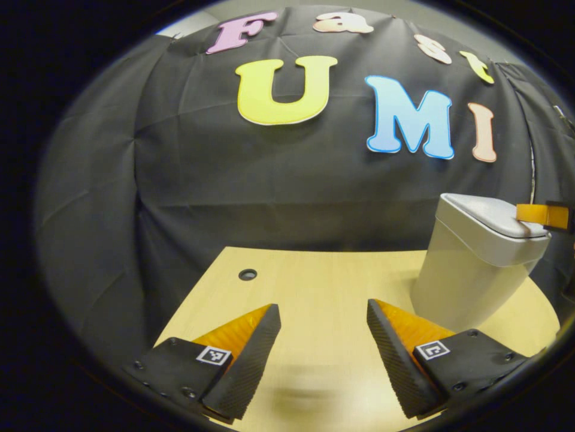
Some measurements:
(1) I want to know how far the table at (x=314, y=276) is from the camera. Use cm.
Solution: 53.5
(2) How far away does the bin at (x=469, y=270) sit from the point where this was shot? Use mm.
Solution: 186
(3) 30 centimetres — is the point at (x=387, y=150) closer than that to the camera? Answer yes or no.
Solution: No
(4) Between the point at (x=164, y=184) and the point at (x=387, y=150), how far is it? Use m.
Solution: 0.939
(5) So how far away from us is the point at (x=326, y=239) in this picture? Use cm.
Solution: 69.7
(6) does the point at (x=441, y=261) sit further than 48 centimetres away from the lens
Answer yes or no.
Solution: No
